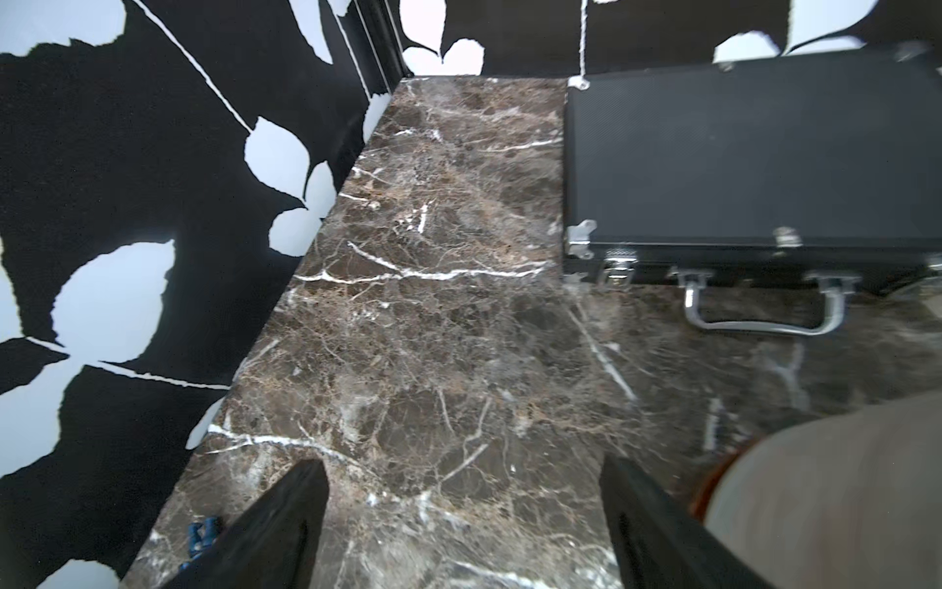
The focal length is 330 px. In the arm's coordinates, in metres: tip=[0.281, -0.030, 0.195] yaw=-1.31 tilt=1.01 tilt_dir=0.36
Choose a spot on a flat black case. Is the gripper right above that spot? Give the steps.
Flat black case: at (739, 153)
Spot straight below the gripper: (502, 486)
Offset right in the picture: about 0.215 m
Offset up in the picture: about 0.221 m
Picture right, in the arm's axes = (cos(yaw), sin(yaw)) = (cos(-1.31), sin(-1.31)) = (0.258, -0.966)
Picture up, in the arm's axes = (-sin(yaw), cos(yaw)) = (0.966, 0.258)
Move = offset right * picture right + offset up * picture up = 0.215 * (0.258, -0.966) + 0.221 * (0.966, 0.258) = (0.269, -0.151) m
New position = tip + move = (0.281, -0.030) + (0.269, -0.151) = (0.550, -0.181) m
Distance to move = sqrt(0.269^2 + (-0.151)^2) = 0.308 m
Lined up (within 0.02 m)? 0.308 >= 0.02, so no
